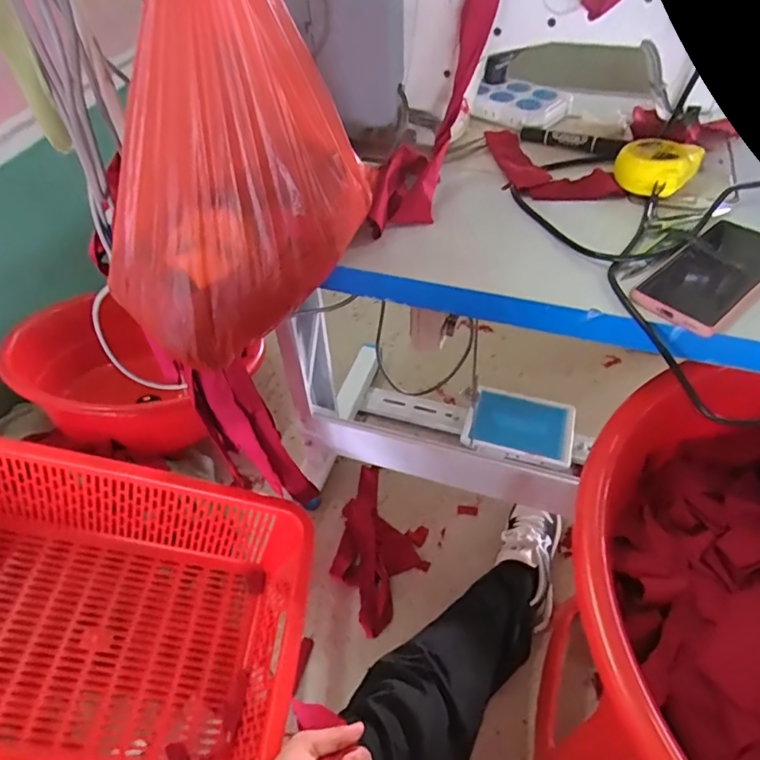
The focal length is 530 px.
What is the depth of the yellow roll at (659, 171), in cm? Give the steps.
Edges: (613, 167), (700, 167)
Physical size ~ 9.7 cm
Size in the image = 700 - 613 = 87 px
Depth = focal length * physical size / size in the image = 530 * 9.7 / 87 = 59.1 cm
